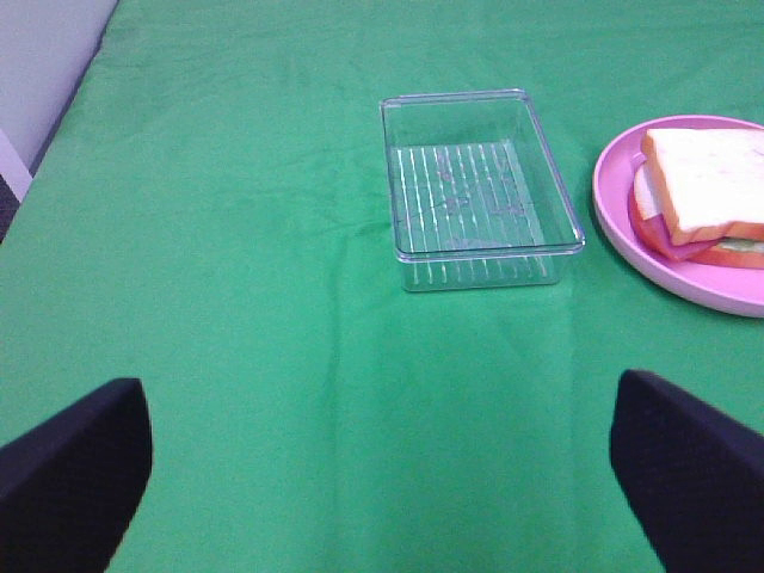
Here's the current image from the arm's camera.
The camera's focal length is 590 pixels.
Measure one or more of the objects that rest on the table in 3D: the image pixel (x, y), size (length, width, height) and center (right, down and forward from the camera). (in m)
- clear plastic container: [479, 197], [0.190, 0.131, 0.047], [0.073, -0.083, 0.488] m

